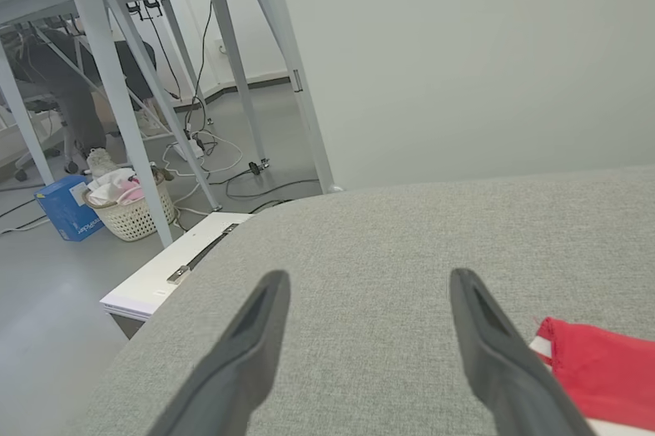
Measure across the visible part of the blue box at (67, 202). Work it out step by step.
Physical span ≈ 22.6 cm
Edge pixels: (56, 180), (86, 236)
Apparent span = √((86 - 56)² + (236 - 180)²) = 64 px
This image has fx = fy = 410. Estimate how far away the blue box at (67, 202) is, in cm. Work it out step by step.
Distance from the camera = focal length · physical span / apparent span = 410 · 22.6 / 64 = 144.8 cm
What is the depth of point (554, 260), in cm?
28.9
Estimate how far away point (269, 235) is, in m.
0.443
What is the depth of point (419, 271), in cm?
31.6
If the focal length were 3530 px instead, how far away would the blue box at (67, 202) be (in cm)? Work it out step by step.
Distance from the camera = focal length · physical span / apparent span = 3530 · 22.6 / 64 = 1246.5 cm
